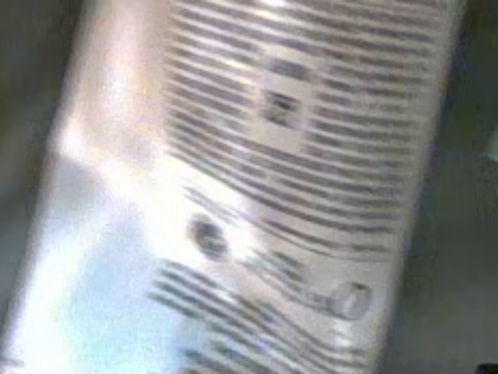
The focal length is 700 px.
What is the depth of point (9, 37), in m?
0.135
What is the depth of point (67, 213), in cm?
13.9
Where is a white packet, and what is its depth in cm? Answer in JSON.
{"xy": [243, 136], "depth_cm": 12.1}
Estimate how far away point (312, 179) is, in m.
0.121
